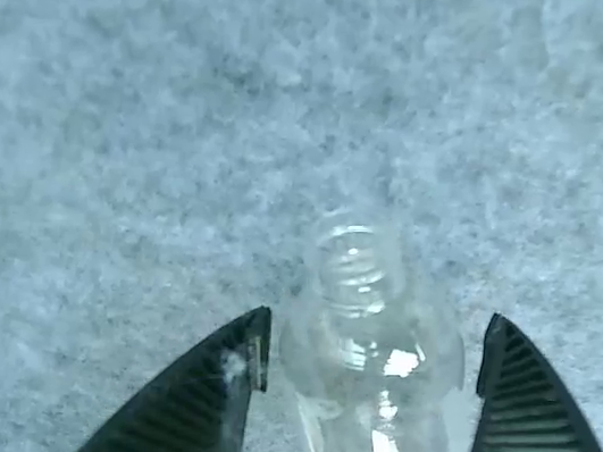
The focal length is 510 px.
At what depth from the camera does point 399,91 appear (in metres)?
0.10

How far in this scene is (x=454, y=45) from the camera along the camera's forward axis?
9.9 centimetres

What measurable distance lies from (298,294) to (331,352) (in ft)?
0.06

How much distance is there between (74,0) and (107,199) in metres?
0.05

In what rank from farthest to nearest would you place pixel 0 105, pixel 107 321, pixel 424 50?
pixel 107 321 → pixel 0 105 → pixel 424 50

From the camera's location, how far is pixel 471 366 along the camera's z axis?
5.18 inches

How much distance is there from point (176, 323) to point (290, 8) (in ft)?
0.30

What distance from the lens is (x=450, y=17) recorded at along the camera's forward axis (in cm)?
9.7

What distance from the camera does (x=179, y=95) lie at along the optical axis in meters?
0.11

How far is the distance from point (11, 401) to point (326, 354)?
4.68 inches

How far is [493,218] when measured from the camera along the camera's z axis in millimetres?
117

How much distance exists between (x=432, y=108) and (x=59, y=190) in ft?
0.30

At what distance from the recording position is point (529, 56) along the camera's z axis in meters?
0.10

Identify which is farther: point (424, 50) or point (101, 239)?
point (101, 239)

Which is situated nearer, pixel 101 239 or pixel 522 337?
pixel 522 337

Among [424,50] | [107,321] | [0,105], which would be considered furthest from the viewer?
[107,321]

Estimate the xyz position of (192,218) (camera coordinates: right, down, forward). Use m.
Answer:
(-0.027, -0.002, 0.130)

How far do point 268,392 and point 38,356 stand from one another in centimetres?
7.5

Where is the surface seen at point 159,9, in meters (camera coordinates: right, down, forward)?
(-0.029, -0.044, 0.105)

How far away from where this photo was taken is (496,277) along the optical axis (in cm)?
12.5

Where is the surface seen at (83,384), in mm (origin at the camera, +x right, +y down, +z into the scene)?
(-71, 52, 170)

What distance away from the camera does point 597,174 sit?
108mm

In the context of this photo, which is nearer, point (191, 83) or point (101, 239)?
point (191, 83)
